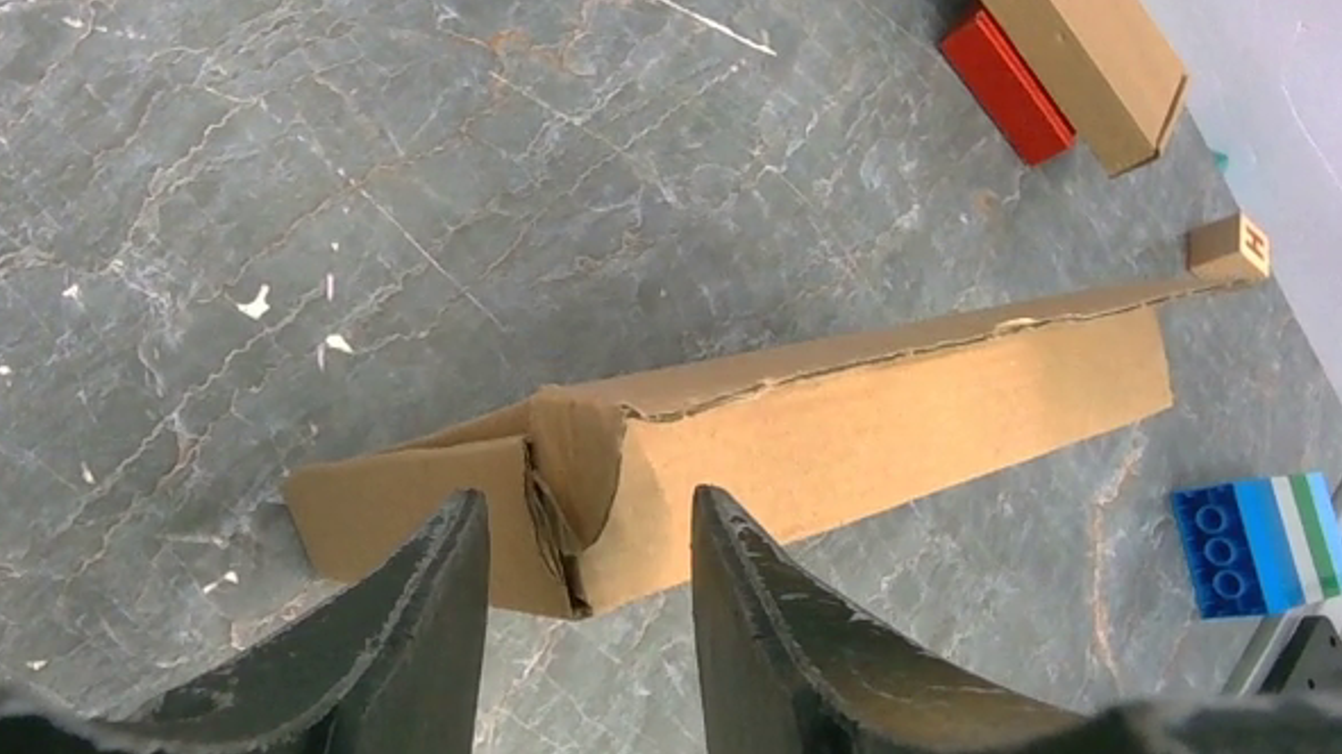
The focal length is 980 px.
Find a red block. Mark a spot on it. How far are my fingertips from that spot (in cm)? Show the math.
Where the fingertips would meet: at (586, 512), depth ≈ 14.9 cm
Red block: at (982, 55), depth ≈ 47.6 cm
Forward = object depth - fingertip depth = 47.6 - 14.9 = 32.7 cm
Right of the fingertips ≈ 18.8 cm
Down from the fingertips ≈ -18.1 cm
Total distance = sqrt(forward^2 + right^2 + down^2) = sqrt(32.7^2 + 18.8^2 + (-18.1)^2) = 41.8 cm
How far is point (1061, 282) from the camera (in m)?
0.493
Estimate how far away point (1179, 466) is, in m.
0.508
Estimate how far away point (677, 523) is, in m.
0.163
